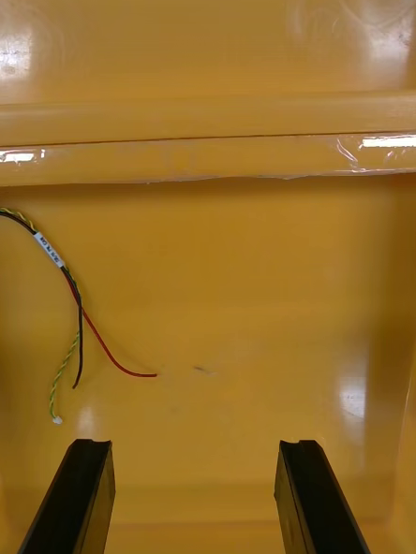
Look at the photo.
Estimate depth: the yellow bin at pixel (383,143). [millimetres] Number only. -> 149
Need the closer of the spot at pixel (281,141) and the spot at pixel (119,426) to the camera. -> spot at pixel (281,141)
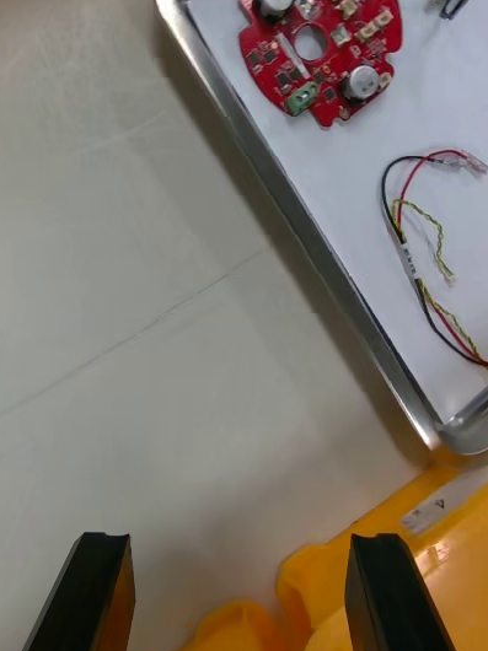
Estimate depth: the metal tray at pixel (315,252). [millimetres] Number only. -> 268
